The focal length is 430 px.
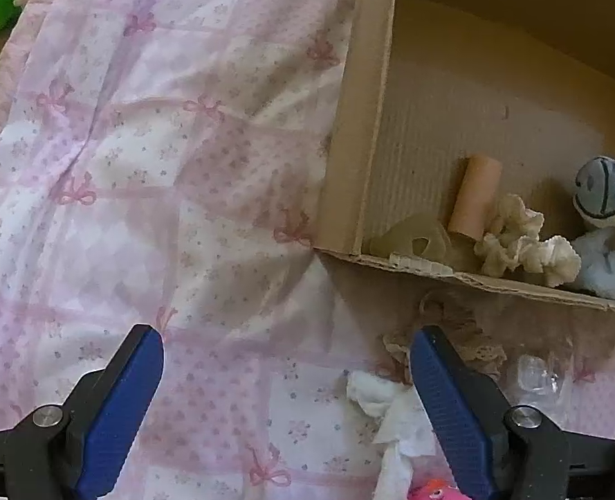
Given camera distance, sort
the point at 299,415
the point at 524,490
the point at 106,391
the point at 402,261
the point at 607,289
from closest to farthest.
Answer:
the point at 524,490
the point at 106,391
the point at 402,261
the point at 299,415
the point at 607,289

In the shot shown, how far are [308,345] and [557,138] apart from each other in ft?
0.718

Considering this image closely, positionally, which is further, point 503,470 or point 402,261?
point 402,261

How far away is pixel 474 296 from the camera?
0.237 meters

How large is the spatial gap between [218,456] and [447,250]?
166mm

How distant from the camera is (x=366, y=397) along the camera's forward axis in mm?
200

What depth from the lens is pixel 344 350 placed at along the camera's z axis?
0.211 meters

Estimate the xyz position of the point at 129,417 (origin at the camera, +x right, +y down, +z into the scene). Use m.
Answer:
(-0.041, 0.040, 0.089)

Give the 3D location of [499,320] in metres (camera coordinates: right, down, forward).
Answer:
(0.115, 0.044, 0.235)

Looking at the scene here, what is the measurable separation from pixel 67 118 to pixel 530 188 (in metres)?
0.301

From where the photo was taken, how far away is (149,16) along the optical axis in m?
0.252

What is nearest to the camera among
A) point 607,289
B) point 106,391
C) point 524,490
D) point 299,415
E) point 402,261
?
point 524,490

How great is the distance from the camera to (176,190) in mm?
216

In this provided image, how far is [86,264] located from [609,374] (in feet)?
1.095

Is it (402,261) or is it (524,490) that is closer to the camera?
(524,490)

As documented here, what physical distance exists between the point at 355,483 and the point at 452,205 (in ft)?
0.541

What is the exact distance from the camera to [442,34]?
24.6 centimetres

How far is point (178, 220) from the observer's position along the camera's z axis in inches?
8.29

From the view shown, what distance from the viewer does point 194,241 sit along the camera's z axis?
0.209m

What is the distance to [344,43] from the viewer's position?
0.279 metres

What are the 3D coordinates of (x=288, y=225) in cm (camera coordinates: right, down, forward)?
(-1.0, -1.3, 22.8)

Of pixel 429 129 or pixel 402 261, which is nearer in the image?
pixel 402 261

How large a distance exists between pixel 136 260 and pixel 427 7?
24.0 centimetres
